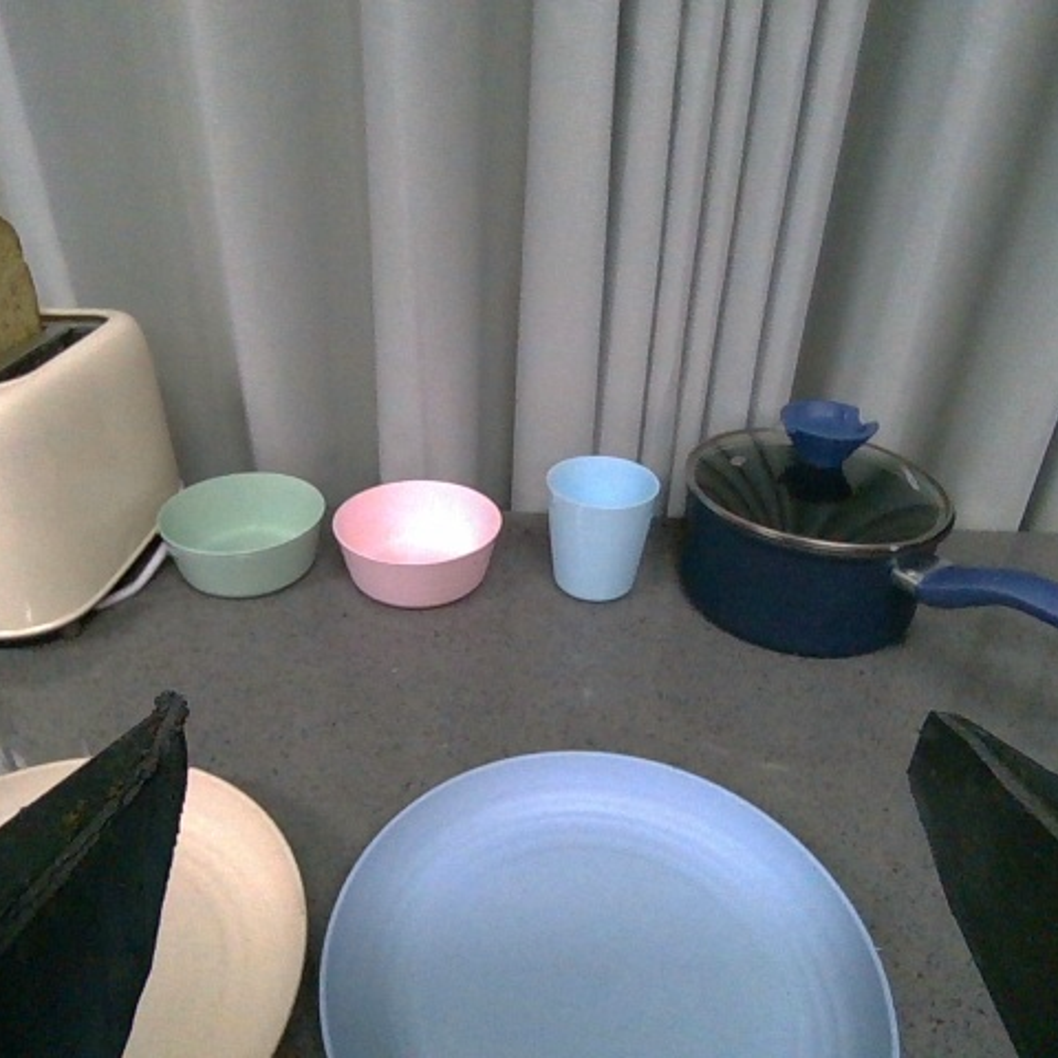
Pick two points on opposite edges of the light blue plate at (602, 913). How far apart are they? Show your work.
Real size ~ 21.5 cm
Edge pixels: (336, 904), (851, 904)
Size in pixels = 851 - 336 = 515 px
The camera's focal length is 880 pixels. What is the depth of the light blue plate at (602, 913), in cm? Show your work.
Distance = focal length * real size / size in pixels = 880 * 21.5 / 515 = 36.7 cm
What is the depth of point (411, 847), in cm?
39.2
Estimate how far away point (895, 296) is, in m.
0.606
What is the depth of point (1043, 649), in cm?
55.2
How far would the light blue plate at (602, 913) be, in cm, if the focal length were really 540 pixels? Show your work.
Distance = focal length * real size / size in pixels = 540 * 21.5 / 515 = 22.5 cm
